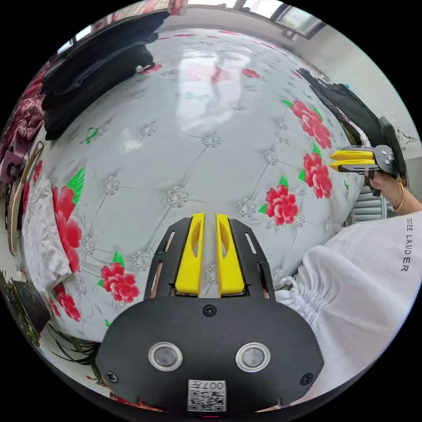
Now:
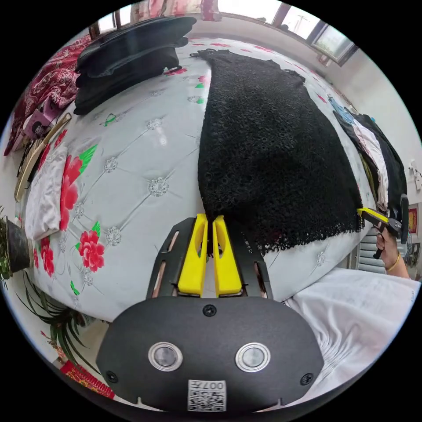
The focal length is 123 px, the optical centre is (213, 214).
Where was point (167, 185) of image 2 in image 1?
[186, 194]
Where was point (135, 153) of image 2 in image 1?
[137, 166]
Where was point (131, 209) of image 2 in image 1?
[154, 228]
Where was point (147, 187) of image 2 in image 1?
[164, 200]
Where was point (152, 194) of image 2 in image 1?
[173, 206]
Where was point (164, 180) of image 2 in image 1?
[181, 189]
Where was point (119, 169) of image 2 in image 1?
[123, 188]
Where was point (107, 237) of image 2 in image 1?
[134, 264]
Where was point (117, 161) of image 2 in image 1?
[118, 179]
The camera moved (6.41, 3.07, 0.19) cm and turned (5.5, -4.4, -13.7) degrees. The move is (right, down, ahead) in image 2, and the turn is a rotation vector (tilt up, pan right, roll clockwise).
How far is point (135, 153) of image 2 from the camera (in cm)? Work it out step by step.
Same point in image 1: (137, 166)
Lens distortion: too large to triangulate
Depth ≈ 22.3 cm
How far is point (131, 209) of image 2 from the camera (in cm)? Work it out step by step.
Same point in image 1: (154, 228)
Lens distortion: too large to triangulate
Depth ≈ 21.1 cm
